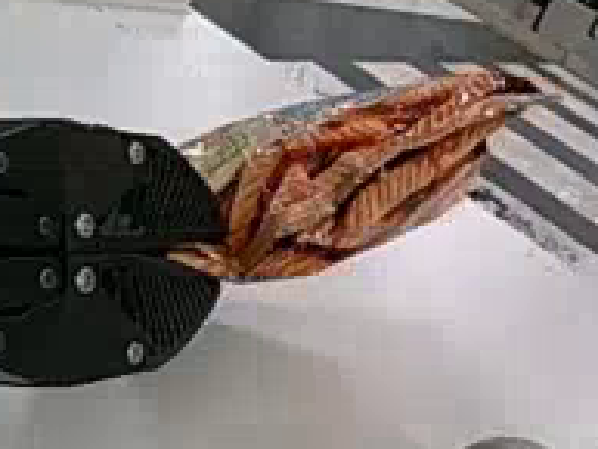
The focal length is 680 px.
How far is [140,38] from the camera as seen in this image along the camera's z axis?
2.242 feet

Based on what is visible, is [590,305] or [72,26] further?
[72,26]

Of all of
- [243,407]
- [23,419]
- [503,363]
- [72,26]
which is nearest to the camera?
[23,419]

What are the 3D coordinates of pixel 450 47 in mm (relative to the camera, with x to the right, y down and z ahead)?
(1105, -1285, 4814)

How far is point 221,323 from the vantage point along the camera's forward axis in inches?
14.62

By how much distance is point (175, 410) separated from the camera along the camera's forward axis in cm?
31.3

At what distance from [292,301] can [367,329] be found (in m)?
0.048

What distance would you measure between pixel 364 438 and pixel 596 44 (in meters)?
8.314

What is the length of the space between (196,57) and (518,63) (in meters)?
5.187

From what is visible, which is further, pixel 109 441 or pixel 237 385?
pixel 237 385

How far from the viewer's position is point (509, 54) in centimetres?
555.1

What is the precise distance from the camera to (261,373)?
13.77 inches

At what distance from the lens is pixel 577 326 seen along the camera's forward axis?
0.499 metres

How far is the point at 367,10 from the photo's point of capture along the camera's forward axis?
476.7 centimetres

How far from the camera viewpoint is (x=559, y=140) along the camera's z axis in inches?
151.25

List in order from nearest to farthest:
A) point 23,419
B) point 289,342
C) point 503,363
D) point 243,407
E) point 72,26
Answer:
1. point 23,419
2. point 243,407
3. point 289,342
4. point 503,363
5. point 72,26

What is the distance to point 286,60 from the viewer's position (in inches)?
126.05

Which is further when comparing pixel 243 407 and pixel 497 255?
pixel 497 255

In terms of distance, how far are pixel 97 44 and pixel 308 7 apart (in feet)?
12.226

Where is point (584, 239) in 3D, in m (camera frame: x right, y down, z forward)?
(1.205, 0.064, 2.694)

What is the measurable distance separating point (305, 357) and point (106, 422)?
110mm

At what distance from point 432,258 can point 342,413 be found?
0.658 ft

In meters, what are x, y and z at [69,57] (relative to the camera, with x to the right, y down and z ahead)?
(-0.180, -0.135, 0.592)
